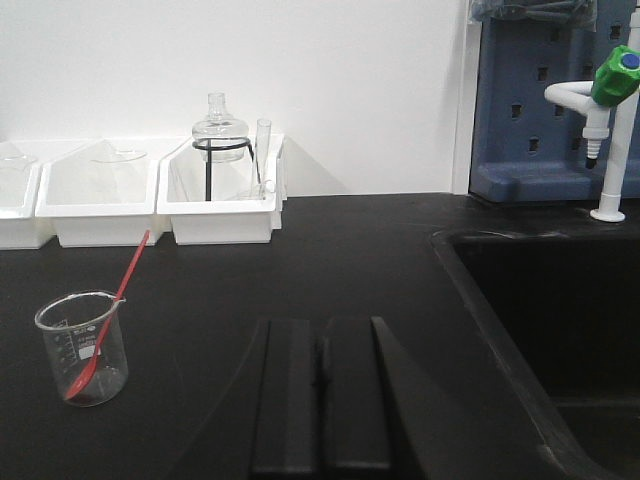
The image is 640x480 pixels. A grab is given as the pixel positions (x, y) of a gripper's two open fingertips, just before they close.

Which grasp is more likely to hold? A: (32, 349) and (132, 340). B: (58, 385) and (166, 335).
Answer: A

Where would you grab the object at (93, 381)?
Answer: [[27, 357], [144, 324]]

